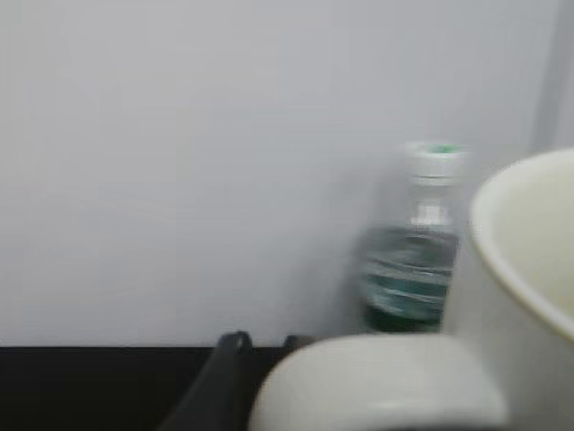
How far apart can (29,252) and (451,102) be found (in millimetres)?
371

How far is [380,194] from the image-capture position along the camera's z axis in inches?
19.52

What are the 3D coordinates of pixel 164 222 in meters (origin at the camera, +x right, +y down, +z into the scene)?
(-0.104, 0.006, 0.493)

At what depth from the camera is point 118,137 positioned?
469 mm

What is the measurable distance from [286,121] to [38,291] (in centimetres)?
26.1

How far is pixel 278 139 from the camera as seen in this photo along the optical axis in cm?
47.6

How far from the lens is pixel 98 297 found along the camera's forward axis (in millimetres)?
511

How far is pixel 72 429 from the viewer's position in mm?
397

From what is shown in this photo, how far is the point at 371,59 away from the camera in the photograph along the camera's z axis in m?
0.46

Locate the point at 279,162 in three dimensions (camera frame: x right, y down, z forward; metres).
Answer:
(-0.006, -0.044, 0.482)

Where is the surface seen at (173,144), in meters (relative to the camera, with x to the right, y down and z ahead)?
(-0.092, -0.058, 0.473)

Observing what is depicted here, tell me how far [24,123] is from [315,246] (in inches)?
10.17

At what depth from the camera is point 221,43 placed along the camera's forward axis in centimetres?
45.1

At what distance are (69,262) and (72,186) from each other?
0.226 feet

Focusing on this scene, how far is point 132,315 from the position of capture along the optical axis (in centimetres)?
51.8

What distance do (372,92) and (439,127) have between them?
62 mm

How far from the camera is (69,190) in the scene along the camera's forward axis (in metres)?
0.48

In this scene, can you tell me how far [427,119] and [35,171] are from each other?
32.1cm
